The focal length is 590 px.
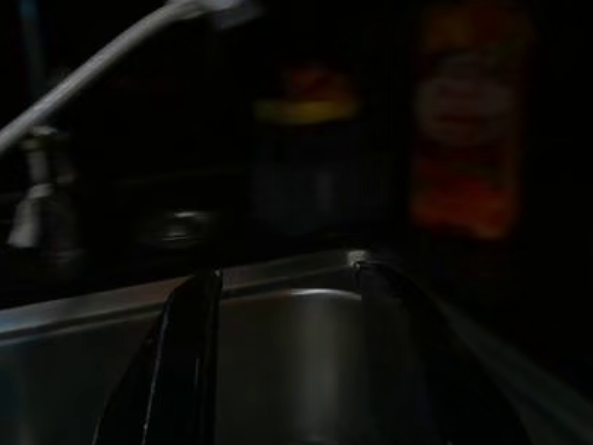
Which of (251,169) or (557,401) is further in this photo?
(251,169)

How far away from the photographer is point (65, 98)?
37.5cm

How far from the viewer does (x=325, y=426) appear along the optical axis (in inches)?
20.49

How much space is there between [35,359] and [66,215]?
11.6cm

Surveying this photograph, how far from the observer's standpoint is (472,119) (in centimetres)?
49.1

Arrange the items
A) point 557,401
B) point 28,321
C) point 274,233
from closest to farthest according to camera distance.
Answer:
point 557,401
point 28,321
point 274,233

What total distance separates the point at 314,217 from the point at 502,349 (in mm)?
214

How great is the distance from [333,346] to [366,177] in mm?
159

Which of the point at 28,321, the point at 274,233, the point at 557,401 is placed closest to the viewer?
the point at 557,401

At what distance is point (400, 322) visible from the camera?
89mm

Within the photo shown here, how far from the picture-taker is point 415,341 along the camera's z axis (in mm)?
84

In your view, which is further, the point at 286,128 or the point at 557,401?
the point at 286,128

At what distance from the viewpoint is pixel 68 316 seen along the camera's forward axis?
1.524ft

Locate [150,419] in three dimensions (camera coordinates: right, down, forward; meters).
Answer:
(-0.017, 0.023, 0.069)

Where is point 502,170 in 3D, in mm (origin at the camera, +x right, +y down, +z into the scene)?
(167, -44, 496)

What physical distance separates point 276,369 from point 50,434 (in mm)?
192

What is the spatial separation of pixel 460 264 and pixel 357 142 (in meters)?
0.141

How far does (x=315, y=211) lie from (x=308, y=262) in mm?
50

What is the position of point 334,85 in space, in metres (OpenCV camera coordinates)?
(0.032, -0.121, 0.516)

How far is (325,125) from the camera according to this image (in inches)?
20.63

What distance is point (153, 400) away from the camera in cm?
7.1

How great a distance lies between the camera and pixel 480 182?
501 millimetres

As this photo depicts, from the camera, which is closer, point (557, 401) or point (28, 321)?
point (557, 401)
